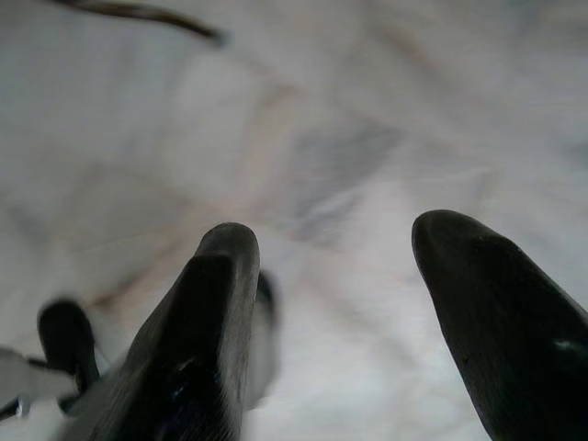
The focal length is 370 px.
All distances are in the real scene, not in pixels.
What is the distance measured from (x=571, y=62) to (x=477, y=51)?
0.662 feet

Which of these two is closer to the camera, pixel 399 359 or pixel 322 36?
pixel 399 359

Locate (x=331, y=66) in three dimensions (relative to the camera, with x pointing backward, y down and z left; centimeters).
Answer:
(-75.5, -31.0, -7.3)

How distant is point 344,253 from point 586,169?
1.843ft

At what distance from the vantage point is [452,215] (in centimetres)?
9.3

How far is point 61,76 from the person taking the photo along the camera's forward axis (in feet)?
2.579

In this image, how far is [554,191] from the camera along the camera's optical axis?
30.13 inches

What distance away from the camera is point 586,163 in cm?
77.0

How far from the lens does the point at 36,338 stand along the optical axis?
25.25 inches

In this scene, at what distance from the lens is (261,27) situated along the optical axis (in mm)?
766

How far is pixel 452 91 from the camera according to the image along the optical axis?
0.769m

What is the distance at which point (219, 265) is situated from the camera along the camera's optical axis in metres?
0.070

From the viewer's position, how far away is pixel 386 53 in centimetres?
76.8

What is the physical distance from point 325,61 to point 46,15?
2.028 ft

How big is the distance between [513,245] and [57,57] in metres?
0.975

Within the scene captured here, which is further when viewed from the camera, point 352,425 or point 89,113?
point 89,113

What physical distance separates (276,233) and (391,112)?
0.345 meters

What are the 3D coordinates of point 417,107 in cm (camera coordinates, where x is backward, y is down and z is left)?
(-75.6, -22.5, -25.0)

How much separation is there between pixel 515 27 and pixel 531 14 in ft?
0.144

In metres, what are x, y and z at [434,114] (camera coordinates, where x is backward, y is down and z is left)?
(-0.759, -0.213, -0.285)
